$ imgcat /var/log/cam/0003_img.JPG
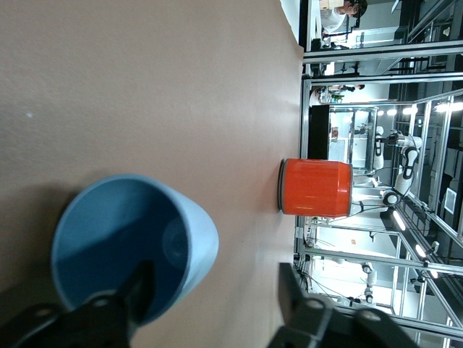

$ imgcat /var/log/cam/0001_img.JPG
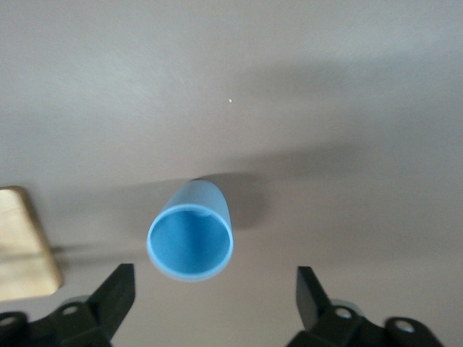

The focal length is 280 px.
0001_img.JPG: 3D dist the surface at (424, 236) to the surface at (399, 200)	0.070 m.
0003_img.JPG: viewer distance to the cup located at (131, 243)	0.196 m.
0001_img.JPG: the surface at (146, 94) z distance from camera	0.312 m.
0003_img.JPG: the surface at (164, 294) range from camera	0.167 m.
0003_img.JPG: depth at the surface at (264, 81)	0.599 m.
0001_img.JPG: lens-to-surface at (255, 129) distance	0.326 m.
